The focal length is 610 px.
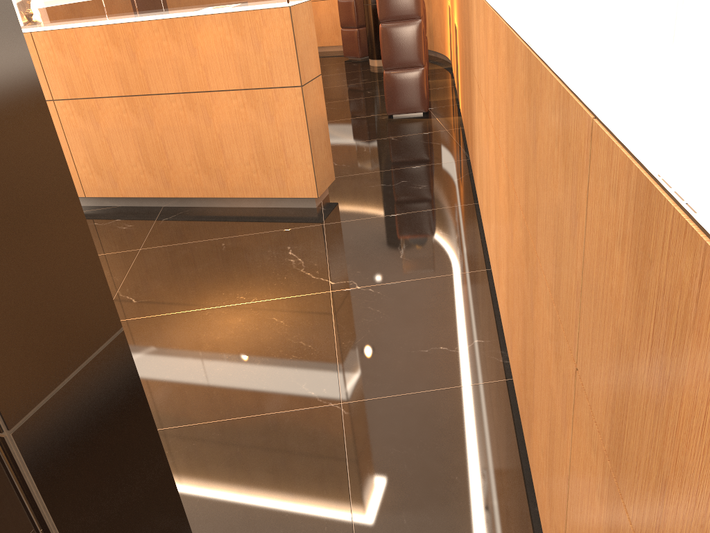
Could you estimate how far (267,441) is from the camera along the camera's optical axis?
252 centimetres

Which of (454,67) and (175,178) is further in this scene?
(454,67)

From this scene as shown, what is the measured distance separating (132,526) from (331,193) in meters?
3.59

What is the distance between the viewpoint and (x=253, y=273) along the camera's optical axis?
3875mm

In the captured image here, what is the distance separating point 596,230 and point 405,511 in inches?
56.6

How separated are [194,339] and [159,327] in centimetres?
28

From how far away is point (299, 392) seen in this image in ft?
9.09

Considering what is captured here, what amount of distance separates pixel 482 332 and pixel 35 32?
13.3 feet

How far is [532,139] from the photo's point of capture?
5.53 ft

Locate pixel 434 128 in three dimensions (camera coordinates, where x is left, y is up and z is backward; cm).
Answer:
(-82, 144, -638)

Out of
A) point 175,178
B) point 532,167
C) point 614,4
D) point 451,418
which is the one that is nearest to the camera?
point 614,4

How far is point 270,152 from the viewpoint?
4.58m

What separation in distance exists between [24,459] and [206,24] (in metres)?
3.62

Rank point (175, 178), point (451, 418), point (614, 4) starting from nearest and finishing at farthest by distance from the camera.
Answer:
point (614, 4) < point (451, 418) < point (175, 178)

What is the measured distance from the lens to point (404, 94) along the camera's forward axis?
6773 millimetres

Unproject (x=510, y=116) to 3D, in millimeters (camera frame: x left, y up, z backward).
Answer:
(-544, 522, -2149)

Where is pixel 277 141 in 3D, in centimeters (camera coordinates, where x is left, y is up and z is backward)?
(57, 92, -452)

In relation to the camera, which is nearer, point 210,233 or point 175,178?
point 210,233

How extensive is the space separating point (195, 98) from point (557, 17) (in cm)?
369

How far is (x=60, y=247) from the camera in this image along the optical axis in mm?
1388

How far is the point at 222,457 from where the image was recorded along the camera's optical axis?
2.46 meters

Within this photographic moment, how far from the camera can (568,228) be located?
126cm

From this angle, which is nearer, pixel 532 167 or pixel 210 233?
pixel 532 167
